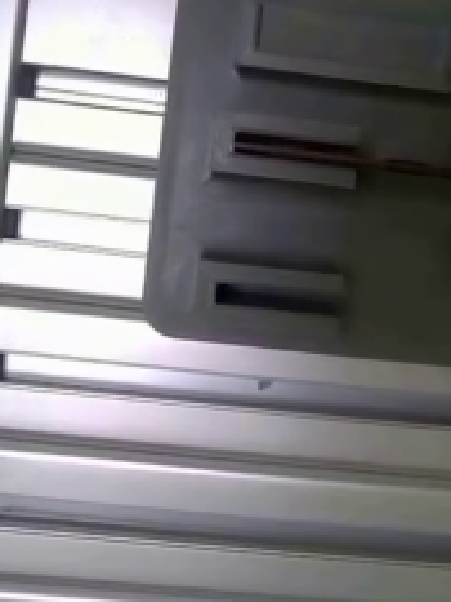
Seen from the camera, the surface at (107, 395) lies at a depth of 18.9 cm.
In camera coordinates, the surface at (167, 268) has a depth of 17.4 cm.
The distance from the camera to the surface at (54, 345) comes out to 18.8 cm.
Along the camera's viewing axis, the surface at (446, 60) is 16.2 cm out.
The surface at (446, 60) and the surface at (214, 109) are 6.2 cm apart.
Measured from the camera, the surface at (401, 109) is 17.0 cm away.
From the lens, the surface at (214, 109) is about 16.9 cm away.
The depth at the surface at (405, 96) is 16.9 cm.
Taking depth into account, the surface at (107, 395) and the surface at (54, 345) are 2.0 cm apart.
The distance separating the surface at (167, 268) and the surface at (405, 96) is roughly 7.8 cm.
